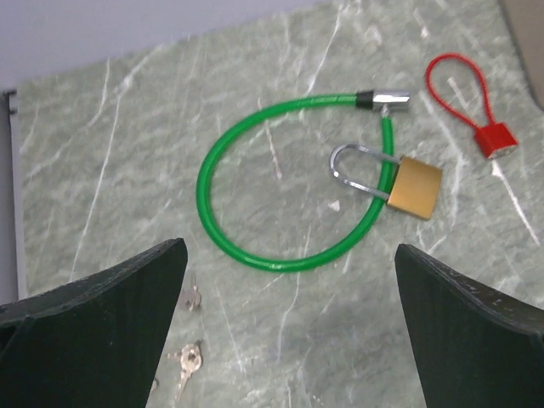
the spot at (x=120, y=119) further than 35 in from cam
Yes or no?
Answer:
No
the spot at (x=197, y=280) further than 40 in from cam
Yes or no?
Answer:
No
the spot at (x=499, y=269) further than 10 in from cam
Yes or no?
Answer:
Yes
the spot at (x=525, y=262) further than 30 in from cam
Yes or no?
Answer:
No
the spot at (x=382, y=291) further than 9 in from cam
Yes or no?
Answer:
Yes
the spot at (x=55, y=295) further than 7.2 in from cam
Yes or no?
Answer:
No
